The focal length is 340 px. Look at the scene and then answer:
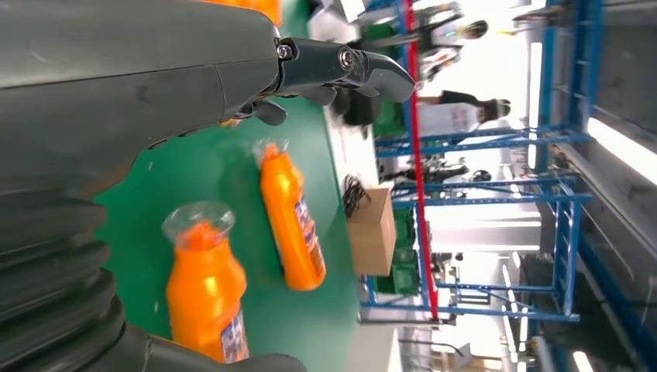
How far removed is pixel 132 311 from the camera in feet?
1.193

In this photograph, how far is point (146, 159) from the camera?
38.8cm

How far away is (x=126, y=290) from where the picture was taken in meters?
0.357
